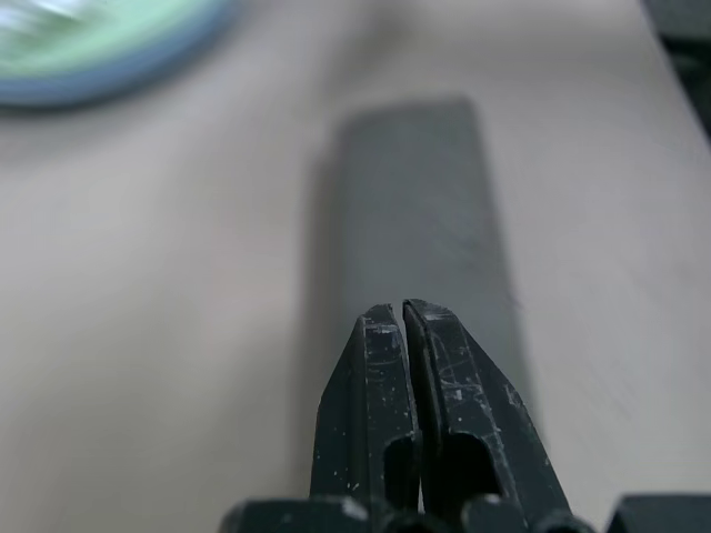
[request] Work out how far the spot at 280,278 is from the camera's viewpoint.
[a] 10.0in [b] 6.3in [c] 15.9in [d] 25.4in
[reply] b
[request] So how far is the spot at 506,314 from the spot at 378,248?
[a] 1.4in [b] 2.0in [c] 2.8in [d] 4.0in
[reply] b
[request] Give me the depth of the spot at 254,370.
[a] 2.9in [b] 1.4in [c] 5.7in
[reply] c
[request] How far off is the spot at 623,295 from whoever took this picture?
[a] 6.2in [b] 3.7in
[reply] a
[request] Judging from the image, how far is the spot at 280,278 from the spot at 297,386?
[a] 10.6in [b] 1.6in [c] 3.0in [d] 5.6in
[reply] b
